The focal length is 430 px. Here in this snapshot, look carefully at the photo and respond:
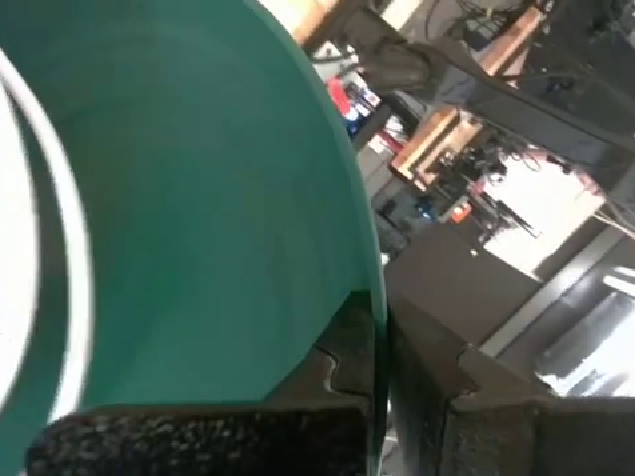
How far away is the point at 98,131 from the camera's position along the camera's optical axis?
0.161 meters

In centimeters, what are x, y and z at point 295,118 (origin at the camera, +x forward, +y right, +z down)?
(12.5, -0.6, -3.4)

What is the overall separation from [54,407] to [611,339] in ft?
12.799

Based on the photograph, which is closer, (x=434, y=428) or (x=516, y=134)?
(x=434, y=428)

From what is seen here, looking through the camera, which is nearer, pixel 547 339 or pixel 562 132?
pixel 562 132

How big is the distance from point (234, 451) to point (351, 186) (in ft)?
0.270

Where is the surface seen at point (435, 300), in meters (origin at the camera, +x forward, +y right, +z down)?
(4.095, 1.129, 0.597)

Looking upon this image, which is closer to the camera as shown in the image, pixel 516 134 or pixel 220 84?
pixel 220 84

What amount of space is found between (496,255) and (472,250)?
0.224 m

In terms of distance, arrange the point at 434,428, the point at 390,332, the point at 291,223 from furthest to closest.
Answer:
the point at 291,223 > the point at 390,332 > the point at 434,428

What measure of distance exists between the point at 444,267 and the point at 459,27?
8.183 ft

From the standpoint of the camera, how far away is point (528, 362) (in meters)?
3.919

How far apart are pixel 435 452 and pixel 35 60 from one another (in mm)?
172

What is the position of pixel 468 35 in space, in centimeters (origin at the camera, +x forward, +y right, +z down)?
(179.8, 64.3, -86.1)

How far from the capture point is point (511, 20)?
65.31 inches

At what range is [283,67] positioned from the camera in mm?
121

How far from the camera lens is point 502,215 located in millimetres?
3383

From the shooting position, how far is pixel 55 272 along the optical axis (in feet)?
0.525

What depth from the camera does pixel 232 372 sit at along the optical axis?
143 millimetres

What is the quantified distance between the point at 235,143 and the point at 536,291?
13.827 ft

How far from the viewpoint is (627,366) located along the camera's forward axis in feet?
9.470

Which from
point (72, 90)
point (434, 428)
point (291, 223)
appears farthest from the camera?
point (72, 90)

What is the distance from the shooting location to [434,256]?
12.951 ft
